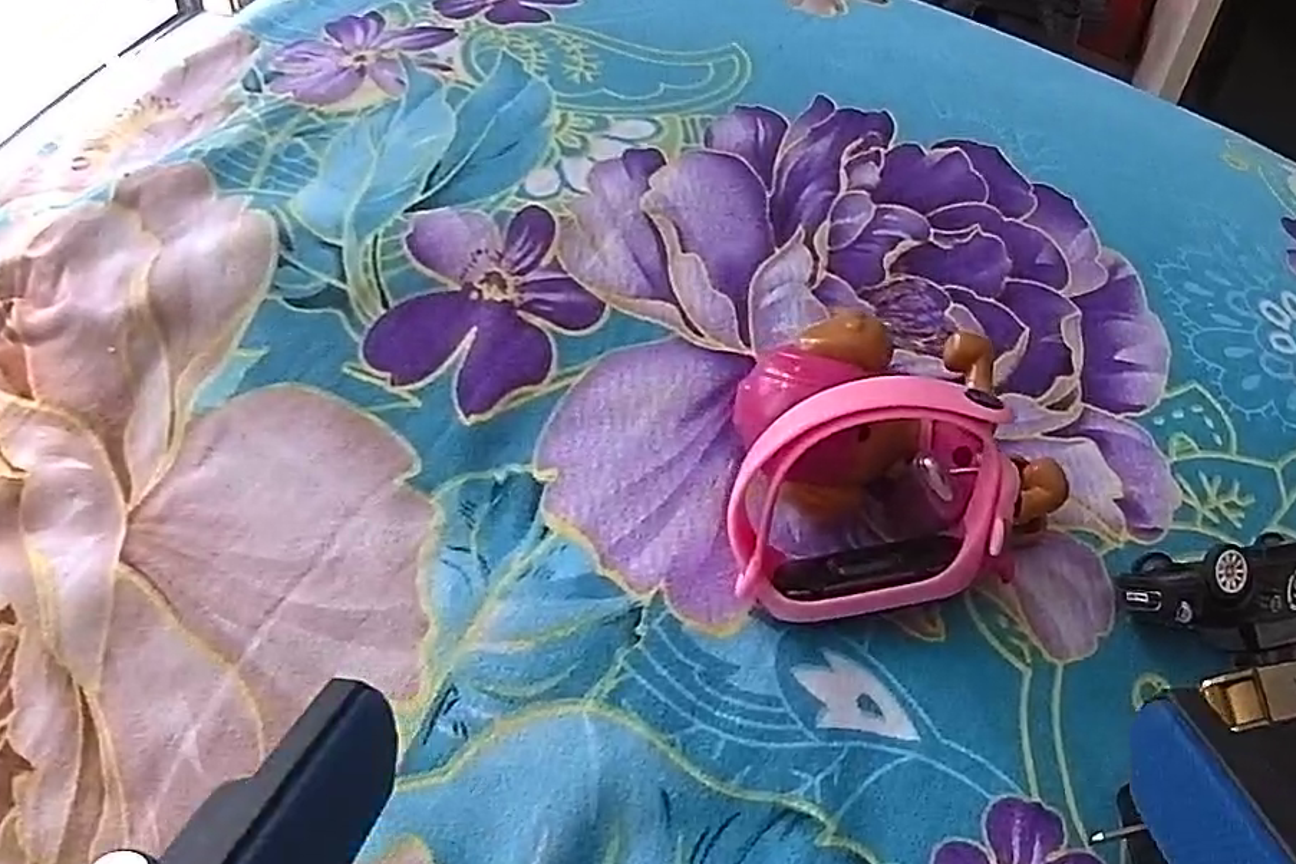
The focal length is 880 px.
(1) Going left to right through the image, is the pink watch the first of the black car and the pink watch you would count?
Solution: yes
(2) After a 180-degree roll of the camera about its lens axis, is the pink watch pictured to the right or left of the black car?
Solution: right
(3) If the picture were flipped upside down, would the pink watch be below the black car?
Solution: yes
